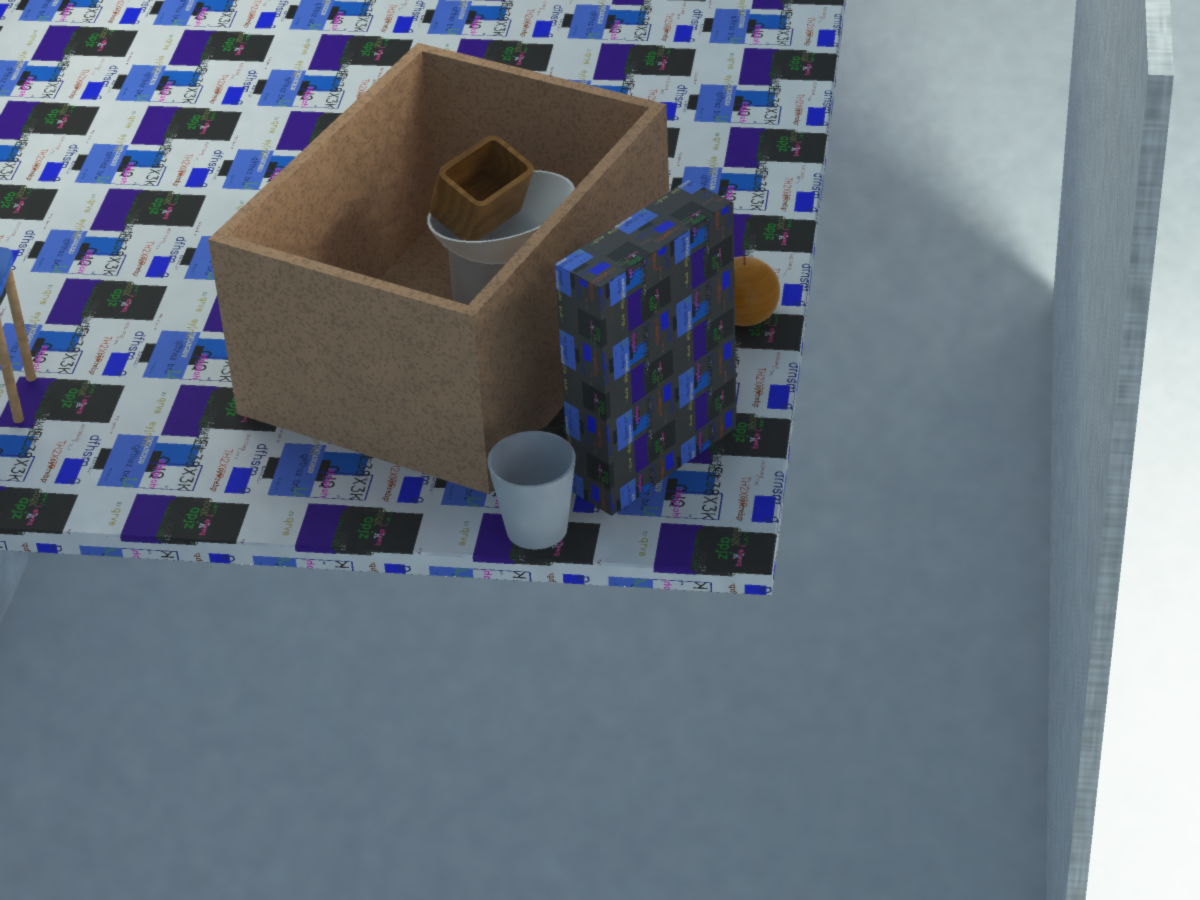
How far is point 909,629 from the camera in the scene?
365.0cm

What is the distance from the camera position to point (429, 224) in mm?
2787

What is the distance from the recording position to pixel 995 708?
352.9cm

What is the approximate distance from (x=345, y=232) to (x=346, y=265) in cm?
4.0

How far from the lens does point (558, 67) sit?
3.29 meters

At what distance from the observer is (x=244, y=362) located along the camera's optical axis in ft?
8.99

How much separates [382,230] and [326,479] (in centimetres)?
35.4

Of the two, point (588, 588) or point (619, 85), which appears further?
point (588, 588)

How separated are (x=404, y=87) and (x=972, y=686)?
1190 mm

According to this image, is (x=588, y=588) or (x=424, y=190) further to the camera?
(x=588, y=588)

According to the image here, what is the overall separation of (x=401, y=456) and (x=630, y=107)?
0.44 meters

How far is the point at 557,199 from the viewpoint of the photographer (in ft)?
9.28

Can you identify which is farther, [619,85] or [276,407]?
[619,85]

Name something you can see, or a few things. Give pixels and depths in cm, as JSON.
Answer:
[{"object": "box", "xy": [648, 344], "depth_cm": 256.6}, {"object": "bin", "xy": [481, 188], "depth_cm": 284.3}]

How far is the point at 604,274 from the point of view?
2.49m

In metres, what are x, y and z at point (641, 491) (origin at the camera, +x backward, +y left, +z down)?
(-2.666, -0.041, 0.041)

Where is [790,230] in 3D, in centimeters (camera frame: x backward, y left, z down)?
(-300.3, -21.1, -24.3)

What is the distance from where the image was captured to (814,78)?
10.633 feet
